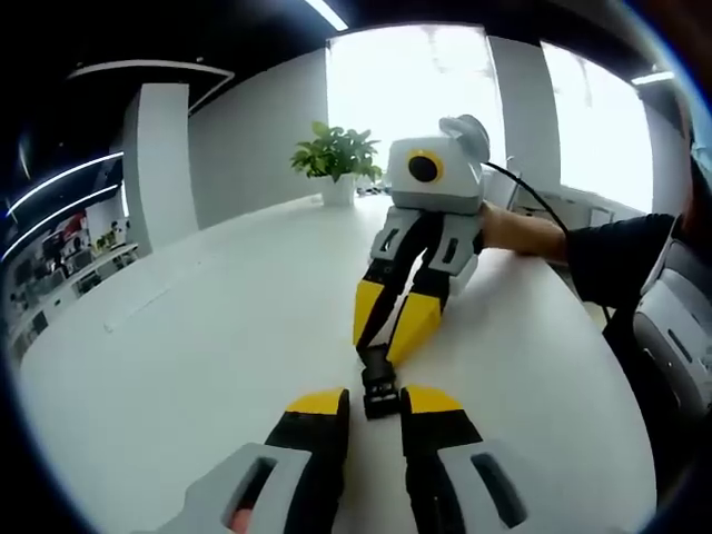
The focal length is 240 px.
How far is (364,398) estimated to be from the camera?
11.8cm

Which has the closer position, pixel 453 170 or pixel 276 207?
pixel 453 170

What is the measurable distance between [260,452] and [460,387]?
0.12 meters

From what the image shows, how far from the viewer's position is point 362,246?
0.40m

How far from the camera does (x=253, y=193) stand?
242.1cm

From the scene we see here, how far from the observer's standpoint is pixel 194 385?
13.5cm

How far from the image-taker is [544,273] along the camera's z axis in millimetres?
261

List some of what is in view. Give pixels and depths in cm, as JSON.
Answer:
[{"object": "black plastic buckle", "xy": [379, 386], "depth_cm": 12.2}, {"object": "potted plant", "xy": [334, 158], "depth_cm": 78.8}, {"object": "white table", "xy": [200, 333], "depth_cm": 19.7}]

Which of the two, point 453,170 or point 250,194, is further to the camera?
point 250,194

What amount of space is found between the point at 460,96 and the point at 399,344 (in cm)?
239.7

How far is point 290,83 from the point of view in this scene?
176.6 centimetres

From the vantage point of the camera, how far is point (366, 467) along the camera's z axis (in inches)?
3.57

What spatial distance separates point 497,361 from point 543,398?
4.7 centimetres

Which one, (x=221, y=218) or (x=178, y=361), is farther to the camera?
(x=221, y=218)

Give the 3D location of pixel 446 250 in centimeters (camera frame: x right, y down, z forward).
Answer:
(6.0, -2.2, 17.0)

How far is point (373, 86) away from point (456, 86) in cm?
79.6

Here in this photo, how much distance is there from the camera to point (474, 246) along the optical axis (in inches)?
6.64

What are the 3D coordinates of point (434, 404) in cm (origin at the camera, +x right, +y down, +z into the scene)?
(2.9, 5.3, 8.8)
